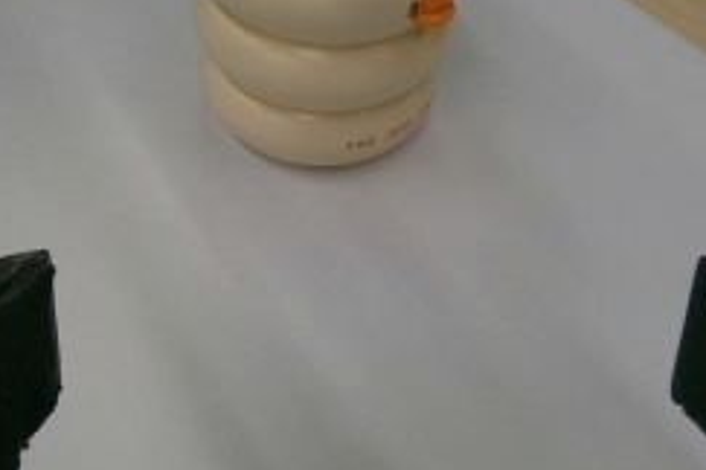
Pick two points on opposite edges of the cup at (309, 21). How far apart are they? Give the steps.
True size ≈ 9.1 cm
Edges: (199, 21), (451, 21)
Apparent size = 451 - 199 = 252 px
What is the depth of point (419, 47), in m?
0.230
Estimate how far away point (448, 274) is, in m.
0.244
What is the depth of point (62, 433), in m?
0.208
